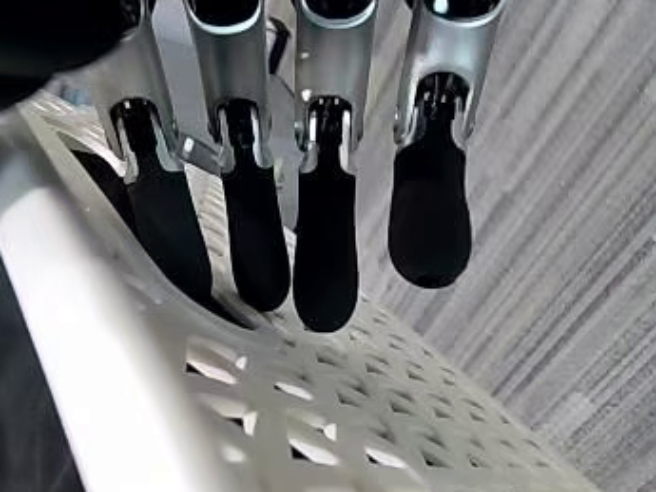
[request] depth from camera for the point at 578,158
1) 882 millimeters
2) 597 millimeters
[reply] 1) 882 millimeters
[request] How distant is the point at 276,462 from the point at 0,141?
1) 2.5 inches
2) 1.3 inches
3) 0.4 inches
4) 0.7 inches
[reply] 1) 2.5 inches
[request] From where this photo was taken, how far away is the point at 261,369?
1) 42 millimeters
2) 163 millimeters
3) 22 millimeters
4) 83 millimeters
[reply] 4) 83 millimeters
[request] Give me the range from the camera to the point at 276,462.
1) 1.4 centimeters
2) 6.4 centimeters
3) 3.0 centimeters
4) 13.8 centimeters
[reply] 2) 6.4 centimeters
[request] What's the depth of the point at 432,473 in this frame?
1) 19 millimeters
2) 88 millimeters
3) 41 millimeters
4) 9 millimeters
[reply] 2) 88 millimeters
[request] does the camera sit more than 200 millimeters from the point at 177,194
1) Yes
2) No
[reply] 2) No
